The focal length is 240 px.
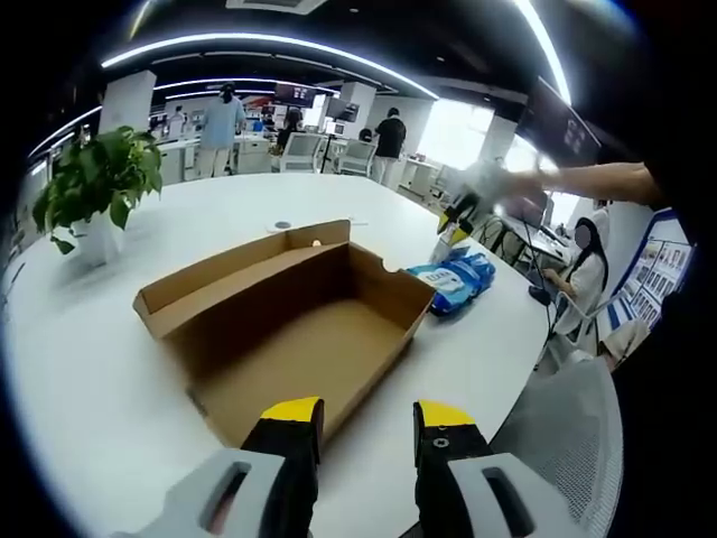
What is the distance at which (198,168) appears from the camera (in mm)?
1886

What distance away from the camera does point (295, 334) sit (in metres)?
0.299

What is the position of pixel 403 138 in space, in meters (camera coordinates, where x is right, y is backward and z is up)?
(0.498, -2.824, 2.191)

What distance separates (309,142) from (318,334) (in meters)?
2.648

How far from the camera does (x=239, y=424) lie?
18.6cm

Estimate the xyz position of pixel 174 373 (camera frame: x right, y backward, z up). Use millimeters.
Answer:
(-231, -196, -97)

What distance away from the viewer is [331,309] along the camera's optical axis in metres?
0.354

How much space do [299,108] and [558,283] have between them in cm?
338.0

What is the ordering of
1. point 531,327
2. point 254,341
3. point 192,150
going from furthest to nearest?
point 192,150, point 531,327, point 254,341

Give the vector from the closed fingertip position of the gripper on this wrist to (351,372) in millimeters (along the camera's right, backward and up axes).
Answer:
(-19, -153, -48)

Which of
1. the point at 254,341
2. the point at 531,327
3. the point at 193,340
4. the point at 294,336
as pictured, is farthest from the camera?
the point at 531,327

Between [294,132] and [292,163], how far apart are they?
386mm

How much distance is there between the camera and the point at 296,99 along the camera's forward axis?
2165mm

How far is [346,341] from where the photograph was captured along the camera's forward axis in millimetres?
315

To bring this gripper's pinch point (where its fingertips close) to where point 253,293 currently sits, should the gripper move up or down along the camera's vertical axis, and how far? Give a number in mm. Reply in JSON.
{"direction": "up", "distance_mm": 49}

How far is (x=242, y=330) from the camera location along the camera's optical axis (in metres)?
0.252

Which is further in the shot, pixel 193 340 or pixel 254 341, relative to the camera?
pixel 254 341

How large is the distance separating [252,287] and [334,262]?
0.445ft

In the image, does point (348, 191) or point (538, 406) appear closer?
point (538, 406)

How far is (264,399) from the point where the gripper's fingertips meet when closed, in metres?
0.158

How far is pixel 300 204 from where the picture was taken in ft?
2.189

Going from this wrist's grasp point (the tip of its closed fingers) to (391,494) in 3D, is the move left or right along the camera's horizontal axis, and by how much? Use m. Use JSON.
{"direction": "right", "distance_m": 0.025}

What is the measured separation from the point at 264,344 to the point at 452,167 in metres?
4.657

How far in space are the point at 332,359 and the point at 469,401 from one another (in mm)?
198

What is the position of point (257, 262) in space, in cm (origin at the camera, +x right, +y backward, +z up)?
(-19.3, -37.4, 5.1)

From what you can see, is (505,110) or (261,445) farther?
(505,110)

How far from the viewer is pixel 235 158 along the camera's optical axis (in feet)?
7.207
